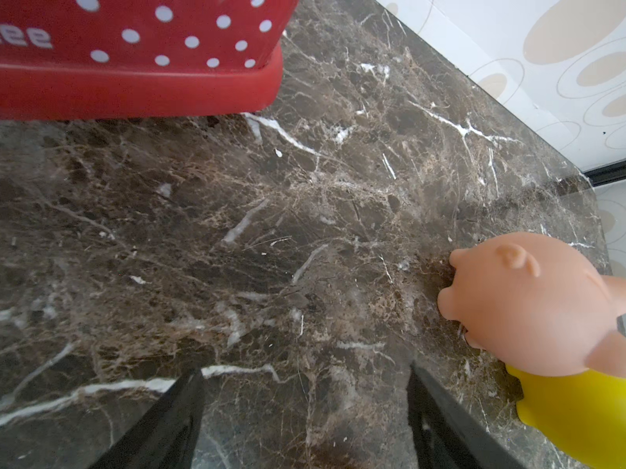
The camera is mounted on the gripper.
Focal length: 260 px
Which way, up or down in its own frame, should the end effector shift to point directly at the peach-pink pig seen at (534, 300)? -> down
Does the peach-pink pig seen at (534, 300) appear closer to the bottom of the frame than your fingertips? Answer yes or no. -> no
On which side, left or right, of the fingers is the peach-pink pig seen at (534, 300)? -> right
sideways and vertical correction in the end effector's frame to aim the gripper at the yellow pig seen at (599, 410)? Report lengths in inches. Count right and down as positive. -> [10.0, 5.5]
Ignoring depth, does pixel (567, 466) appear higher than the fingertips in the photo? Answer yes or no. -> no
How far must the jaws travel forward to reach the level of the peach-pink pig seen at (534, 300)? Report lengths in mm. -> 88
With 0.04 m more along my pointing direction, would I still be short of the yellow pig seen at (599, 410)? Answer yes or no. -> yes
